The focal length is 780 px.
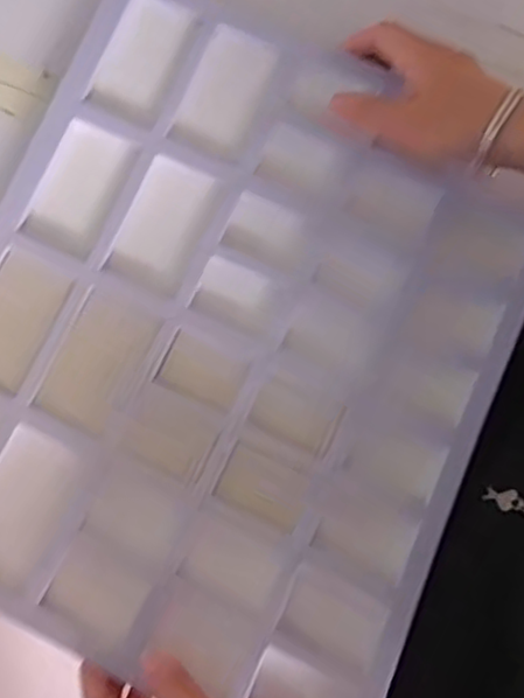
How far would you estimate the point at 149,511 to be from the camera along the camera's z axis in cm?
48.5

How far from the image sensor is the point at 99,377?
504mm

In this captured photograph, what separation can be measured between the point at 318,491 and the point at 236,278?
0.479 feet

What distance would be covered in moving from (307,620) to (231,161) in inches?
11.60

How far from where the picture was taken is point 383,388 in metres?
0.517

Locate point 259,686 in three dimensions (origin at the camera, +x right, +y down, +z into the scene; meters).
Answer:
(-0.003, 0.190, 0.459)

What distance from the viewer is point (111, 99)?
525 mm

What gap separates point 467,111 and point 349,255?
0.116 m

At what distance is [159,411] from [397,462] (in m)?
0.152

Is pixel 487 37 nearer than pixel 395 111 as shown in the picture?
No

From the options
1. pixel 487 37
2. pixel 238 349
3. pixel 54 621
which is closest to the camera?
pixel 54 621

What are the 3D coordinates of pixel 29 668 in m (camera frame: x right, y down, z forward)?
(-0.152, 0.207, 0.506)

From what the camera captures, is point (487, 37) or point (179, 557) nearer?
point (179, 557)

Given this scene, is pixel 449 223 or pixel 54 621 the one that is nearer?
pixel 54 621

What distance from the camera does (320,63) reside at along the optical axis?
0.529m

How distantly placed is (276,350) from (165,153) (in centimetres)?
15.5

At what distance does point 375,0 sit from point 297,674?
18.15 inches

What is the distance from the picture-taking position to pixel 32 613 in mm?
460

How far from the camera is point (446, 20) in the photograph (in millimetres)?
568

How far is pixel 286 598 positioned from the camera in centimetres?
47.9

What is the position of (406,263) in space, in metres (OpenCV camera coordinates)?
(0.094, -0.058, 0.528)

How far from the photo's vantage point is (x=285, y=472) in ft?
1.636

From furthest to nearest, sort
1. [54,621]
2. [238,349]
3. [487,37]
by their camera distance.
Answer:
[487,37]
[238,349]
[54,621]
